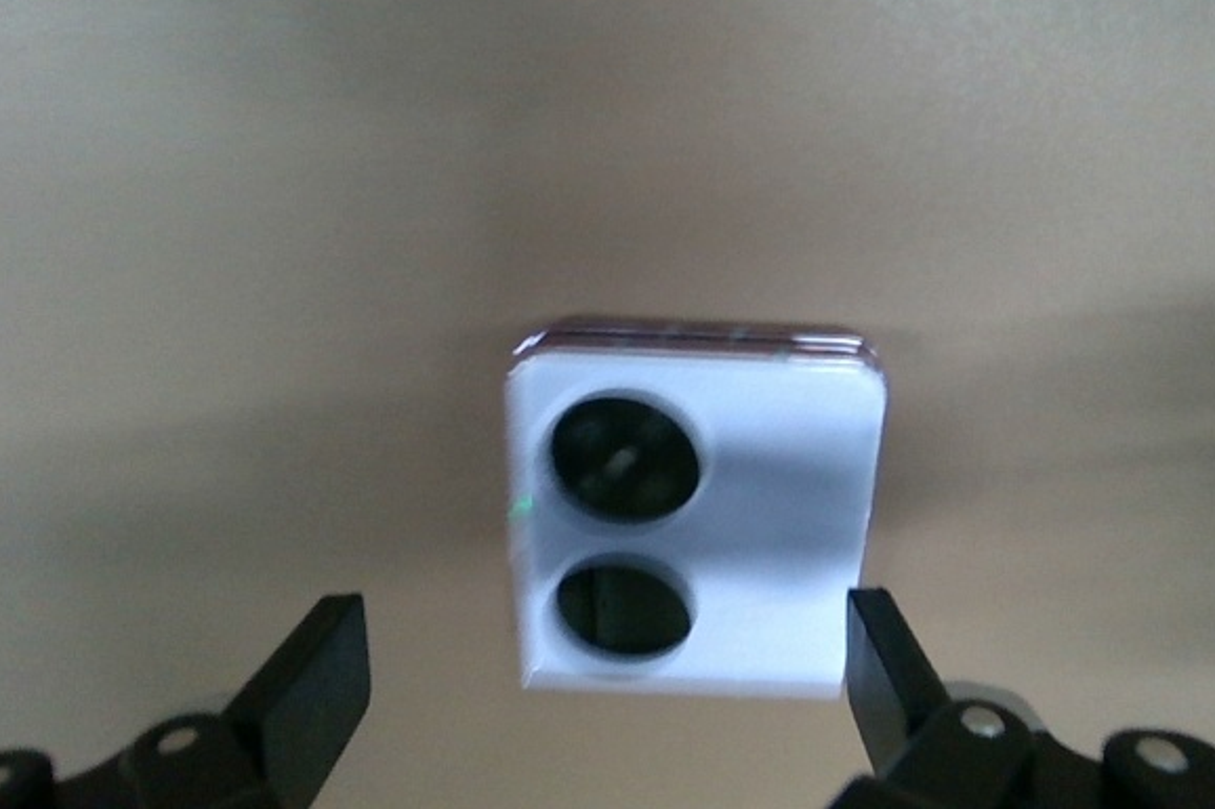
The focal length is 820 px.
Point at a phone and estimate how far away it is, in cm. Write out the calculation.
Location: (694, 461)
Endpoints: (510, 500), (869, 513)
Size in the image = √((869 - 510)² + (513 - 500)²) = 359 px
Actual size ≈ 7.8 cm
Depth = focal length × actual size / size in the image = 820 × 7.8 / 359 = 17.8 cm
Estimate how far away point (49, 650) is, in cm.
21.3
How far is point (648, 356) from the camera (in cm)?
16.6
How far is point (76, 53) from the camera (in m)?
0.154
